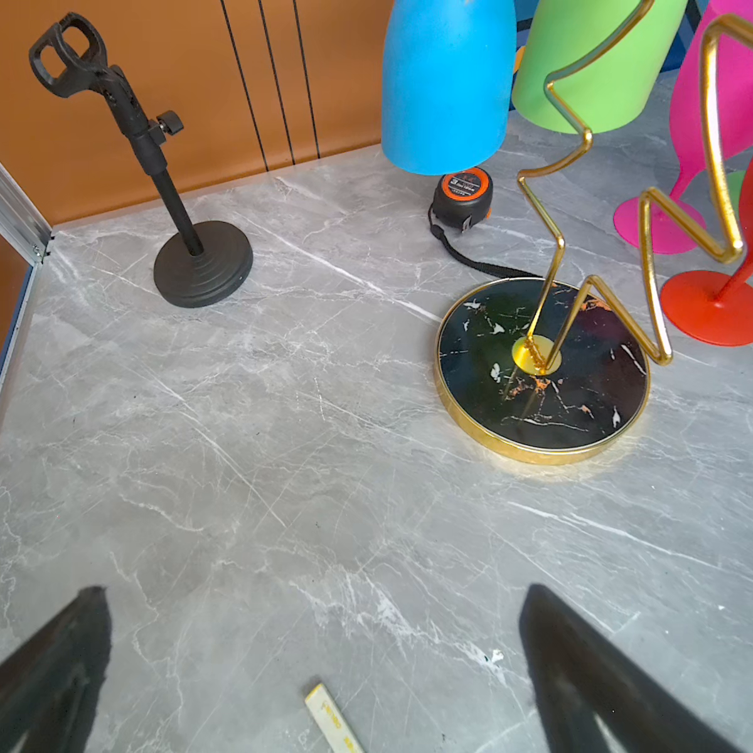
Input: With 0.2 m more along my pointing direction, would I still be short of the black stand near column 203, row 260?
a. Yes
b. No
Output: a.
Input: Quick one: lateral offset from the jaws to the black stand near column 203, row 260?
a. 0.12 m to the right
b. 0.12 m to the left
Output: b.
